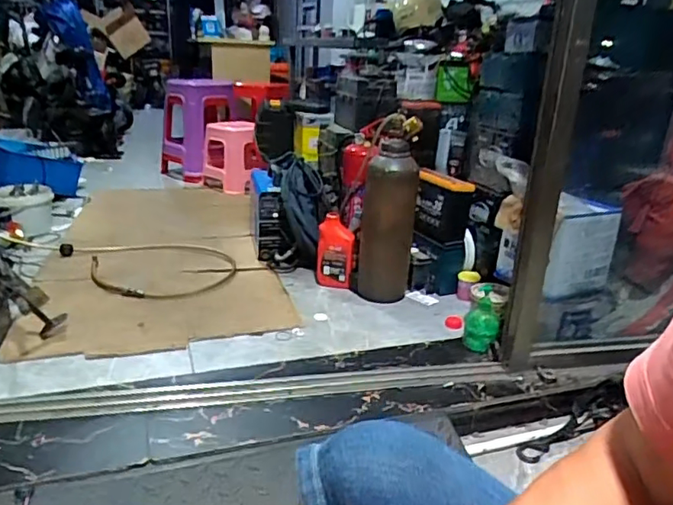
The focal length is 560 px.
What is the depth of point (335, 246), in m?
1.659
